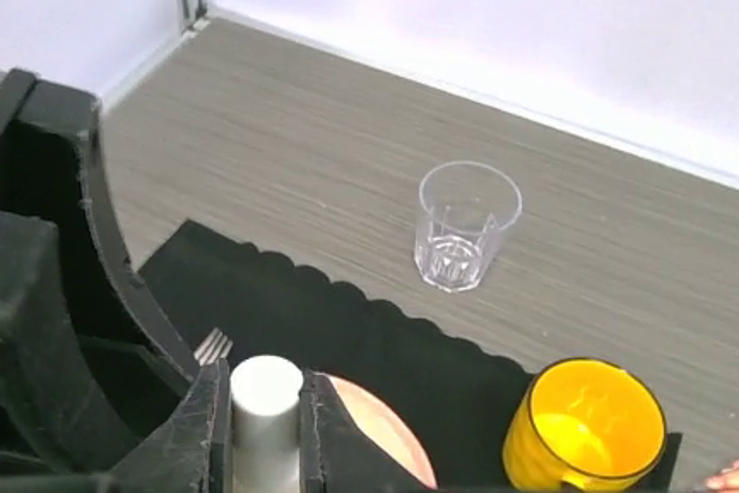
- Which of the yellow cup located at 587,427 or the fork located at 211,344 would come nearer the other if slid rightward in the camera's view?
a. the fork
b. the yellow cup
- a
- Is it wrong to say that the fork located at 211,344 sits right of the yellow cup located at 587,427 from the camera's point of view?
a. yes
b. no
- a
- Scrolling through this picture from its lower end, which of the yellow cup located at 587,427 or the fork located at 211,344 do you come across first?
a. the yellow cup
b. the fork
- a
